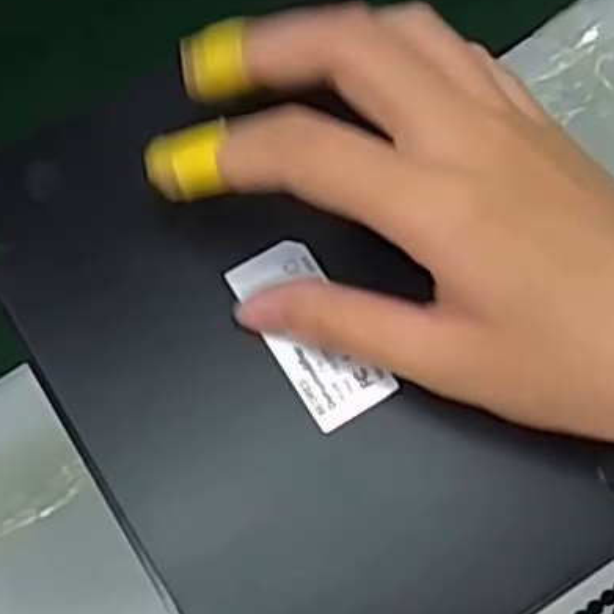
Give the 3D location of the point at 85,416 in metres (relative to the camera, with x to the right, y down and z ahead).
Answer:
(-0.060, 0.030, 0.257)

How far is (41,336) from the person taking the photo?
262mm

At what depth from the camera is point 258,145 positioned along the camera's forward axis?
0.235m

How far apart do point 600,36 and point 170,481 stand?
1.895ft

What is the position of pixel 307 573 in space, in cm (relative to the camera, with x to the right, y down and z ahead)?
(0.0, 7.0, 24.8)

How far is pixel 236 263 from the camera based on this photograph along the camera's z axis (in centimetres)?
27.5

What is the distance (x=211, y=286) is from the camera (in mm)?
272

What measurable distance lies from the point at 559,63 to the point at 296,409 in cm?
52.3

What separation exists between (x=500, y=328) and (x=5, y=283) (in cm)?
13.7

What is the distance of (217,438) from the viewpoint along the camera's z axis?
25.9cm

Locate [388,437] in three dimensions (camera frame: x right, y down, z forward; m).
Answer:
(0.022, 0.036, 0.262)

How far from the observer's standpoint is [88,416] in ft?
0.844

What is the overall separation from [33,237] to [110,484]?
73 mm

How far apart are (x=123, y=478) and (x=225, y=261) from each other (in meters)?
0.067

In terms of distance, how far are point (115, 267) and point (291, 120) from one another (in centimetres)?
7.0

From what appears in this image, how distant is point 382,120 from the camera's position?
24.4cm

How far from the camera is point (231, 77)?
0.831ft

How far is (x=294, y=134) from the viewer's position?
0.232 metres
